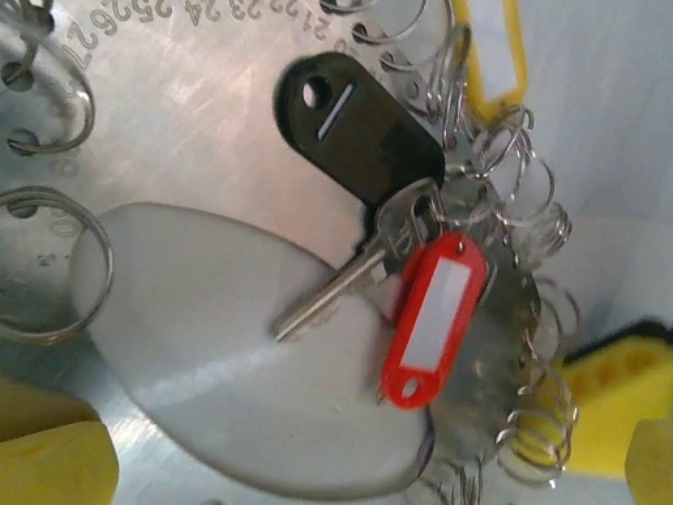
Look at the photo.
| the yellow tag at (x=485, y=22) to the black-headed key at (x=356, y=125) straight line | 2 inches |
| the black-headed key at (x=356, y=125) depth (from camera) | 5 inches |
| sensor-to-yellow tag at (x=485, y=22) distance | 5 inches |
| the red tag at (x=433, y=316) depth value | 5 inches |
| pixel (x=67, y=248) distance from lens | 4 inches |
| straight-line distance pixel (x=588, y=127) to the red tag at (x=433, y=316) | 4 inches |
